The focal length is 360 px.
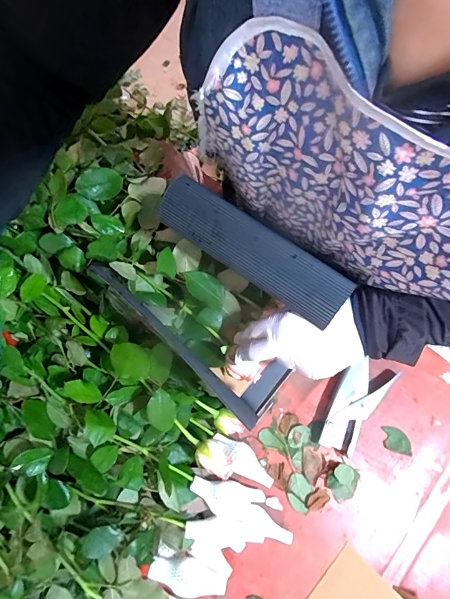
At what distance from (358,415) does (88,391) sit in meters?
0.349

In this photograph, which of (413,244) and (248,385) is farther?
(248,385)

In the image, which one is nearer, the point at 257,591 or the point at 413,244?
the point at 413,244

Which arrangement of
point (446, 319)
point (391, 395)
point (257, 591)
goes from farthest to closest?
point (391, 395)
point (257, 591)
point (446, 319)

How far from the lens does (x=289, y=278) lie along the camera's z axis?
13.63 inches

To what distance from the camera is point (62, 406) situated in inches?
17.43

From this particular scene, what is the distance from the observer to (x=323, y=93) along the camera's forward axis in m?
0.225

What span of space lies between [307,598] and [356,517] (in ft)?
0.367

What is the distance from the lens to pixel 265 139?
0.906 feet

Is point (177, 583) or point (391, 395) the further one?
point (391, 395)

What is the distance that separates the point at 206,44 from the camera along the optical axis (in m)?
0.237

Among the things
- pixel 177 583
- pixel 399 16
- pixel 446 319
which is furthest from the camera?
pixel 177 583

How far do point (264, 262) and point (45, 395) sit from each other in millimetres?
315

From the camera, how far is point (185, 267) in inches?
16.81

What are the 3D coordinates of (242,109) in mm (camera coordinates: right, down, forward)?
(13, -139, 261)

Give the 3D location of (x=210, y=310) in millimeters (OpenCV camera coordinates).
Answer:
(-17, 13, 424)

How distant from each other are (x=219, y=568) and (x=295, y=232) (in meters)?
0.388

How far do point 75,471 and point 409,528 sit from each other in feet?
1.417

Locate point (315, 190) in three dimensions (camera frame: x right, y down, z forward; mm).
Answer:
(77, -92, 303)

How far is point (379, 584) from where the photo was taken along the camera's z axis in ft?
1.434

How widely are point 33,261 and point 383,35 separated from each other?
0.481 metres

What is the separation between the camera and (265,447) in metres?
0.500

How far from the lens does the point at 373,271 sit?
32.1cm
